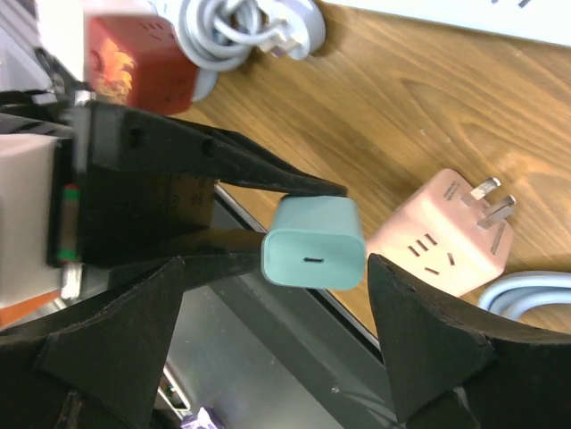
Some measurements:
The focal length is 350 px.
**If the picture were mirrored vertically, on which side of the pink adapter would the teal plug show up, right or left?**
left

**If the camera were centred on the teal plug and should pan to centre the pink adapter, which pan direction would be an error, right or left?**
left

